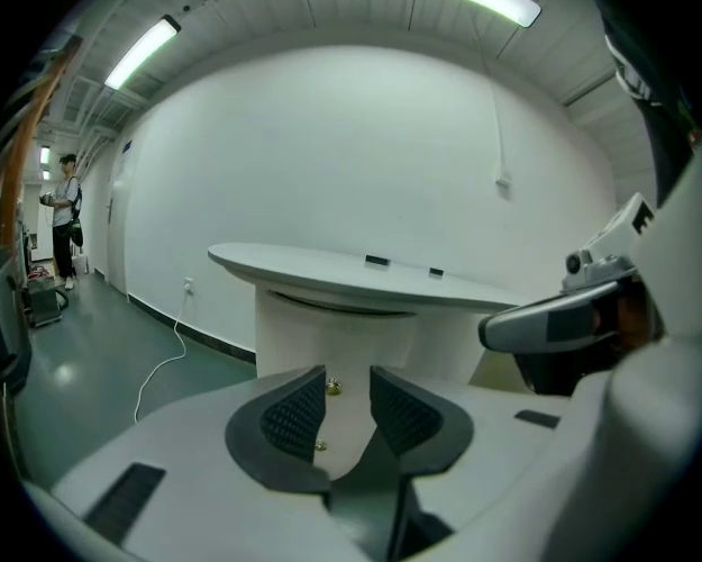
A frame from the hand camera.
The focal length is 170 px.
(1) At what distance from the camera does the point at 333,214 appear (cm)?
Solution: ~76.2 cm
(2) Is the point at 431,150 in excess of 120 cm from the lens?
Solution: no
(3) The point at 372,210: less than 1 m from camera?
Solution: yes
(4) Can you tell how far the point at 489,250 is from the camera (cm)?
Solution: ~71.5 cm
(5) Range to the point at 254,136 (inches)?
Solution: ~28.2 in
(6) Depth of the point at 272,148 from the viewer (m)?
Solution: ~0.725 m
